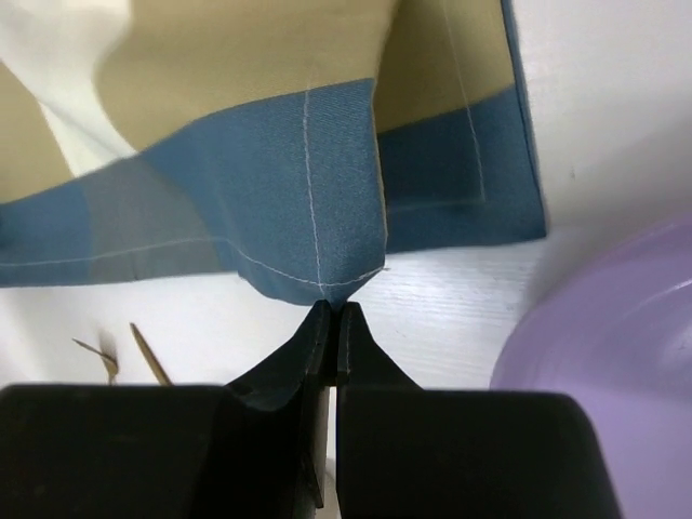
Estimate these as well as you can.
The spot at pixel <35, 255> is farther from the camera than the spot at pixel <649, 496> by 0.193 meters.
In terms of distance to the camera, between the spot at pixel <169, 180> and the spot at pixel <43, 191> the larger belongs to the spot at pixel <43, 191>.
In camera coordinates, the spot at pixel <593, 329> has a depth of 0.157 meters.
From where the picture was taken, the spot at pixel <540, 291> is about 0.166 meters away.
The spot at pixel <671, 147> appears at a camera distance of 0.128 meters.
